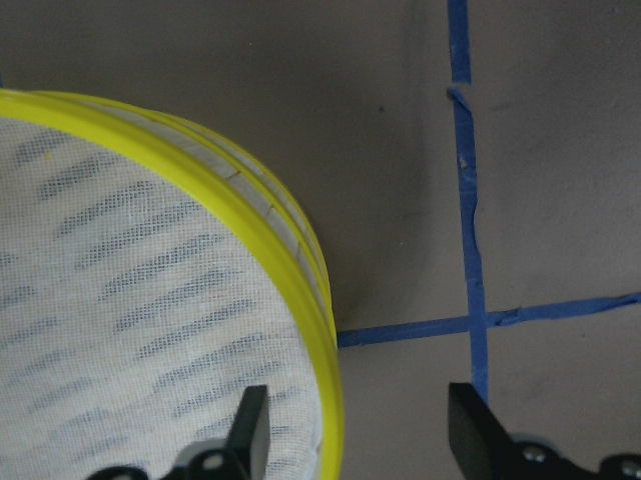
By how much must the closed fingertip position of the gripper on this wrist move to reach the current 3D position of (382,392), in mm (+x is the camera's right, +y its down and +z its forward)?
(24, 33, 118)

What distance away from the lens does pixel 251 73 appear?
0.24m

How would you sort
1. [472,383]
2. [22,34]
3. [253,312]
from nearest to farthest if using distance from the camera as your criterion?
[253,312] → [22,34] → [472,383]

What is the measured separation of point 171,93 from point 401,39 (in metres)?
0.12

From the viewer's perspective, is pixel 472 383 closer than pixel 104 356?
No

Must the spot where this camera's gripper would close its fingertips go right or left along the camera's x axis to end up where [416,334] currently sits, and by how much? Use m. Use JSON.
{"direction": "right", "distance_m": 0.042}

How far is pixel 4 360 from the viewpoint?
17.7 cm

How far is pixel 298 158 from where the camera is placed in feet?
0.81

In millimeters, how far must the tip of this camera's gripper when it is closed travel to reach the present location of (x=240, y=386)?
48

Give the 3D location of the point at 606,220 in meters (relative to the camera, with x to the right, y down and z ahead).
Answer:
(0.157, -0.011, 0.257)

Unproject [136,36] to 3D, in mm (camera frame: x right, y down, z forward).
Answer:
(-93, -102, 232)

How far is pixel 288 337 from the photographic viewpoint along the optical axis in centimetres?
17.6

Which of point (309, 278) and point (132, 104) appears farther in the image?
point (132, 104)

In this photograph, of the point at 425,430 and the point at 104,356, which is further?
the point at 425,430

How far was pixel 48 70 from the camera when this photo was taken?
0.23 m

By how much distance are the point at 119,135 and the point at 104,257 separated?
5.9 centimetres

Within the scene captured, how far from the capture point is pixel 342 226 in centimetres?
25.5

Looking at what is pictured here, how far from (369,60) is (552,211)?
0.422 ft

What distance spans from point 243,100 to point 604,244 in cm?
21.2

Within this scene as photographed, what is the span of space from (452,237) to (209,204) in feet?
0.54

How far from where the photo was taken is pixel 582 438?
287 mm

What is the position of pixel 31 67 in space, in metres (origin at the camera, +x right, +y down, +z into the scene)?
(-0.148, -0.088, 0.235)

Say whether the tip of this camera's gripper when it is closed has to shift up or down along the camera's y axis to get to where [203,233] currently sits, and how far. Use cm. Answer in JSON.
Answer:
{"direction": "up", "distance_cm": 6.0}

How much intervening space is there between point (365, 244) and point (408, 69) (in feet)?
0.31

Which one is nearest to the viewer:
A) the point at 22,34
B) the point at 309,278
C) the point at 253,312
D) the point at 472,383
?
the point at 309,278

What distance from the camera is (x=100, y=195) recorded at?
0.534 feet

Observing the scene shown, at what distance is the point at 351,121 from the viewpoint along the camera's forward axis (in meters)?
0.24
